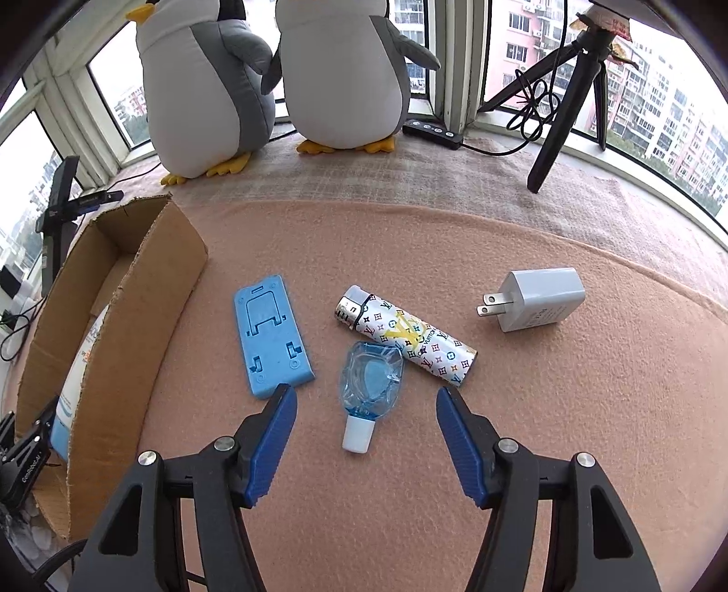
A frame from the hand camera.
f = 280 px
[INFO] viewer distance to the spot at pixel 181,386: 15 cm
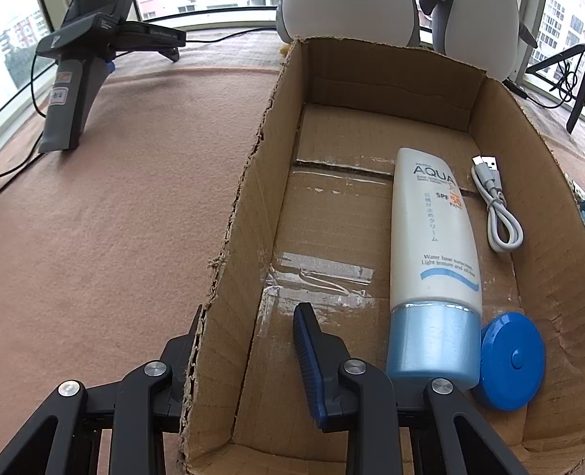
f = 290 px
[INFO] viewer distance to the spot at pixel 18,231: 16 cm
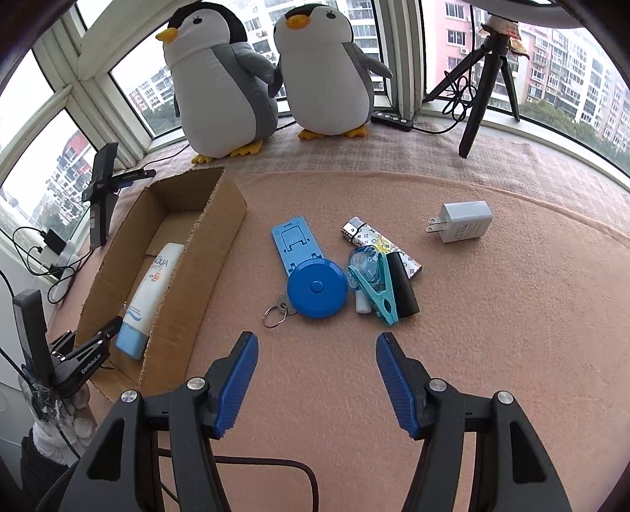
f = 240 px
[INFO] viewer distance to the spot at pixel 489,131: 27 cm
